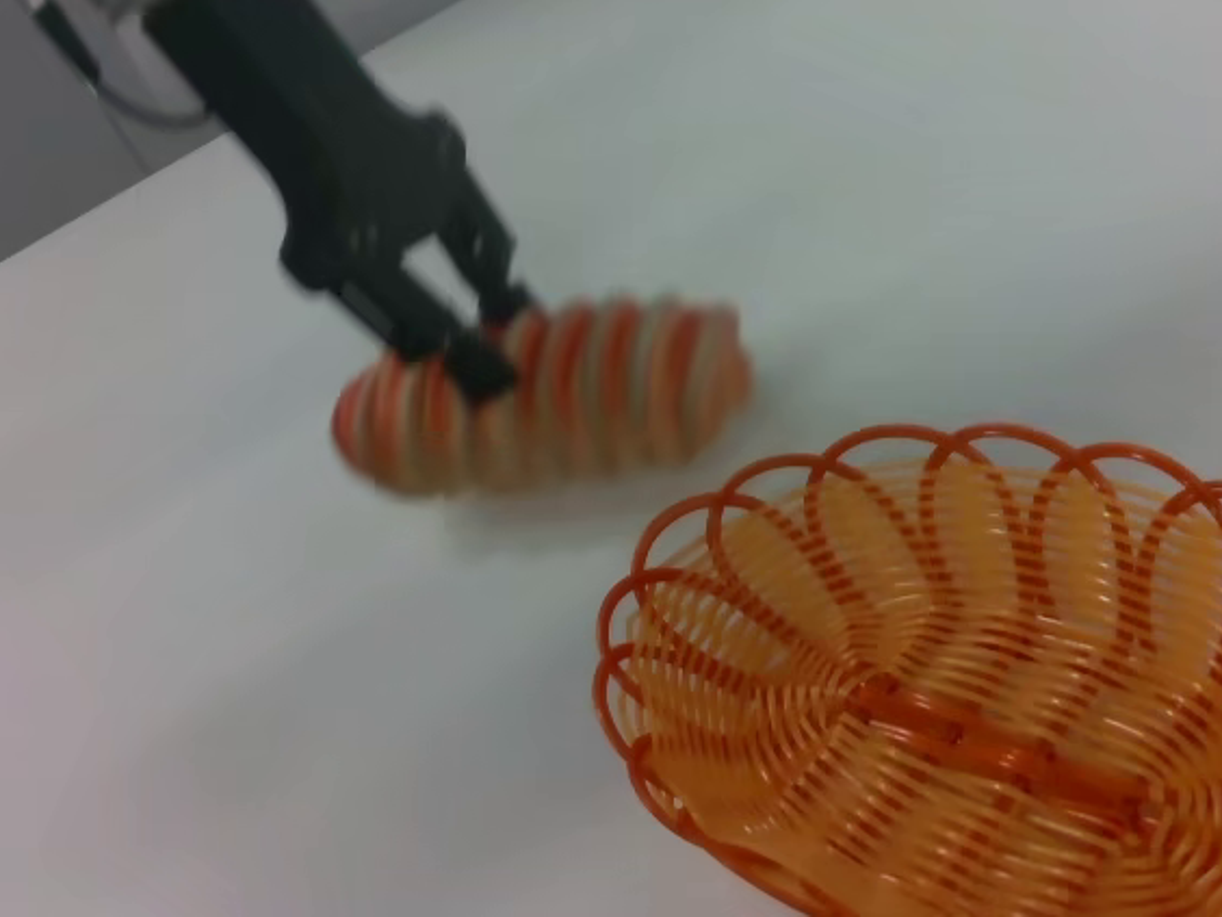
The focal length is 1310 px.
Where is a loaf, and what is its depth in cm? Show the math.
Pixel: (542, 397)
Opposite edges: (335, 439), (747, 359)
Apparent size = √((747 − 335)² + (439 − 359)²) = 420 px
Actual size ≈ 17.4 cm
Depth = focal length × actual size ÷ apparent size = 1310 × 17.4 ÷ 420 = 54.3 cm
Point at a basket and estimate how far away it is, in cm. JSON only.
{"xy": [978, 681], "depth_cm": 42.5}
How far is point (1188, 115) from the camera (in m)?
0.62
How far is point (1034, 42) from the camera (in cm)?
71.4
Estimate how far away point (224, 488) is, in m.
0.65
